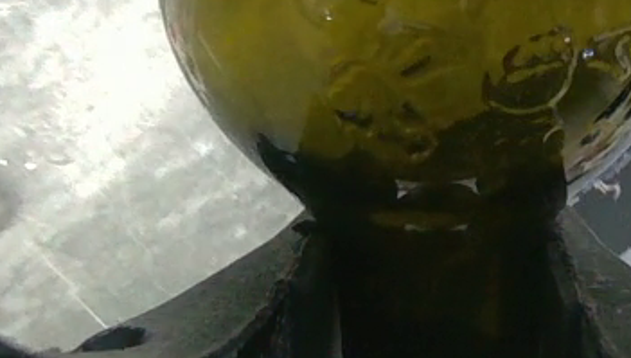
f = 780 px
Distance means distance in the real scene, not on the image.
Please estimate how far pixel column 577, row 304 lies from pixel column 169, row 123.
20.7 centimetres

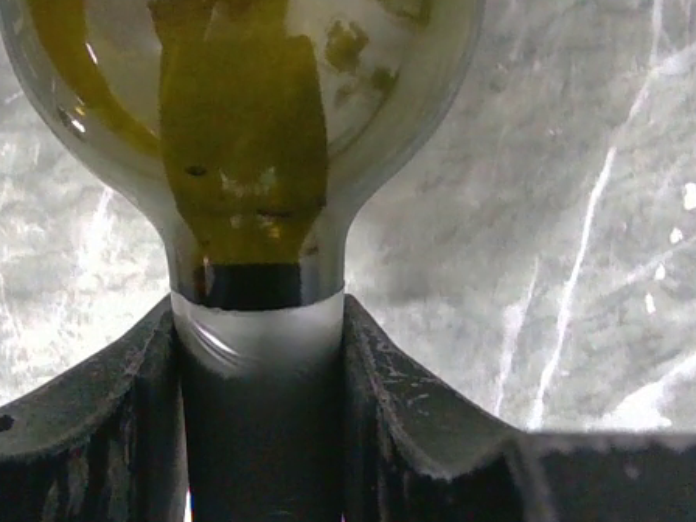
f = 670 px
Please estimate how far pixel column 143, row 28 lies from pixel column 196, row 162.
2.1 centimetres

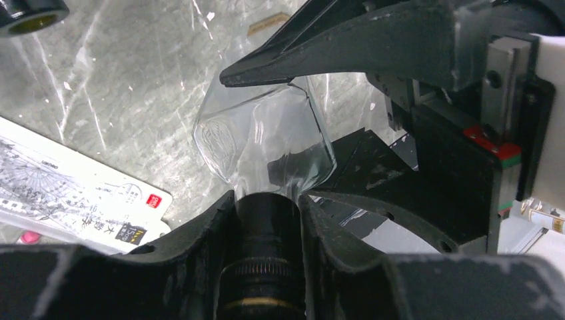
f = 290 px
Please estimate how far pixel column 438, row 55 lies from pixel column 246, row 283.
8.7 centimetres

